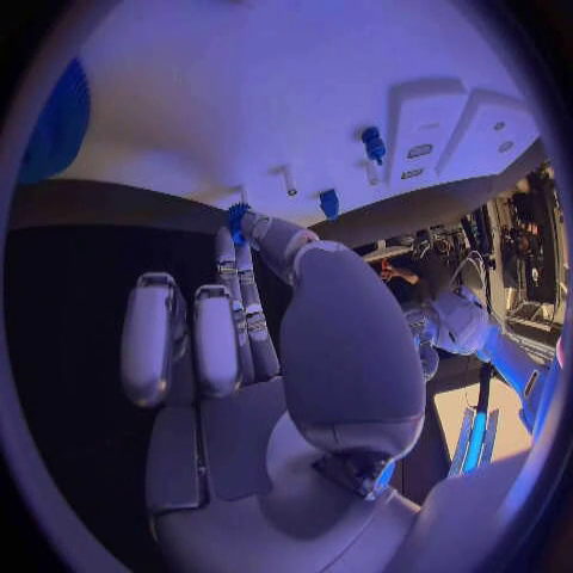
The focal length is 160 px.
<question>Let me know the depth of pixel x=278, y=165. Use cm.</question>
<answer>11.5 cm</answer>
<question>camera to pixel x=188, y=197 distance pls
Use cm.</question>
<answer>12.0 cm</answer>
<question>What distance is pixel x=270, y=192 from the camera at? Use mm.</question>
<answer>150 mm</answer>
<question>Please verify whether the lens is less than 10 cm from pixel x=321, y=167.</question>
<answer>No</answer>
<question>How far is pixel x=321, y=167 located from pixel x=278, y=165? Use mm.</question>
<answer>39 mm</answer>
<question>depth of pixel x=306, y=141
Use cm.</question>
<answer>9.4 cm</answer>
